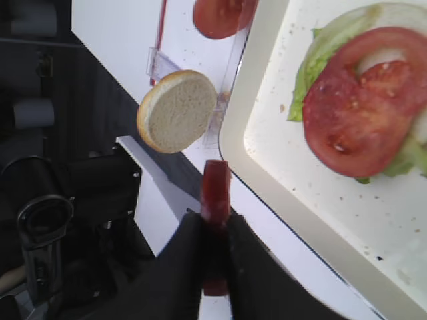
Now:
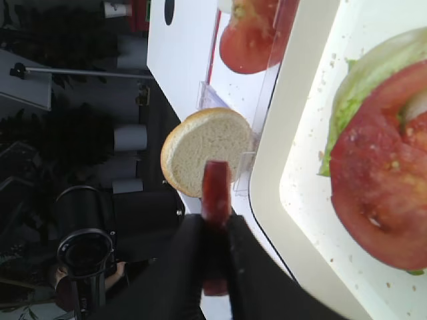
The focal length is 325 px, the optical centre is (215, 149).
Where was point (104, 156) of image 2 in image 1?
[3, 135]
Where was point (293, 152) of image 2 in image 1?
[256, 107]
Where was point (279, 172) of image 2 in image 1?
[243, 125]
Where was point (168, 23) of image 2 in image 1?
out of view
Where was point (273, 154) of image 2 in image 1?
[239, 110]
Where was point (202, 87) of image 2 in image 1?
[152, 53]
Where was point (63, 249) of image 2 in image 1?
[23, 217]
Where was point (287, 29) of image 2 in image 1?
[255, 0]
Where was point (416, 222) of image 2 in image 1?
[369, 143]
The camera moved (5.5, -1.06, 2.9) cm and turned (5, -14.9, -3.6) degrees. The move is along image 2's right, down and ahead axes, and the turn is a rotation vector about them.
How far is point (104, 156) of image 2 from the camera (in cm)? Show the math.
Same point in image 1: (3, 135)
Lens distortion: small
Corrected for the turn = (3, 135) rotated by (-5, 14.9, 3.6) degrees = (108, 154)
Shift in x = 108 − 104 = 4 px, too small to triangulate
Estimated depth ≈ 365.2 cm
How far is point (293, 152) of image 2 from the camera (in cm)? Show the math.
Same point in image 1: (256, 107)
Lens distortion: small
Corrected for the turn = (256, 107) rotated by (-5, 14.9, 3.6) degrees = (348, 139)
Shift in x = 348 − 293 = 55 px
Pixels from centre = 348 − 215 = 133 px
Depth = (focal length × move right − pixels from centre × move ahead) ÷ shift = (325 × 5.5 − 133 × 2.9) ÷ 55 = (1787.5 − 385.7) ÷ 55 = 1401.8 ÷ 55 = 25.5 cm
